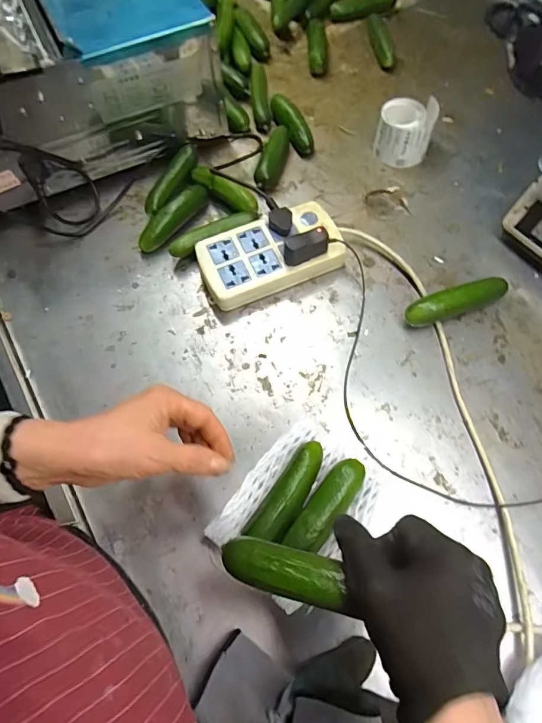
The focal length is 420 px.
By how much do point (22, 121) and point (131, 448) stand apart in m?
0.456

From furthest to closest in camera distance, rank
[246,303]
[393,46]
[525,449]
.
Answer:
[393,46] > [246,303] > [525,449]

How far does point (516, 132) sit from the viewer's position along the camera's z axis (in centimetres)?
62.6

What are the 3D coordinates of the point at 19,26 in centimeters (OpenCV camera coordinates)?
(-30.2, -40.3, 50.0)

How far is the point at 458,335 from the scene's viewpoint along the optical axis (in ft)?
1.664

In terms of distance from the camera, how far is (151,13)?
504mm

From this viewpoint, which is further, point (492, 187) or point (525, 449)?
point (492, 187)

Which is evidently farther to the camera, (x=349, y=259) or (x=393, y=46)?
(x=393, y=46)

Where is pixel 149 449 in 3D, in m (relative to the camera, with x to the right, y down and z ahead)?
(-0.087, 0.063, 0.297)

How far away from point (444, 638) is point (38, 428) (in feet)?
0.936

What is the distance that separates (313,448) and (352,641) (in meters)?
0.173

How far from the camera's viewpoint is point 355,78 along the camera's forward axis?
2.297 ft

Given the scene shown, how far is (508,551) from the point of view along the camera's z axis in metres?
0.403

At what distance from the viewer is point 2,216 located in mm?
580

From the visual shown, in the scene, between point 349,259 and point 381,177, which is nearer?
point 349,259

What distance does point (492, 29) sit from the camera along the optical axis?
74.6 cm

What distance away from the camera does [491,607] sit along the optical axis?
0.814 ft

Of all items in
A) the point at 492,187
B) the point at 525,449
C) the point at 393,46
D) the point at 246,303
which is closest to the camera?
the point at 525,449

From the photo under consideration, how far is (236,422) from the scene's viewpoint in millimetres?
475

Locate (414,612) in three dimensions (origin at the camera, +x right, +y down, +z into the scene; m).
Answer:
(0.080, 0.140, 0.233)

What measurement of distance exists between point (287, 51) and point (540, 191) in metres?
0.517

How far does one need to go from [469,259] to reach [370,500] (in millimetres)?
349

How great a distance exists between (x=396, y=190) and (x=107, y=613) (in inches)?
23.50
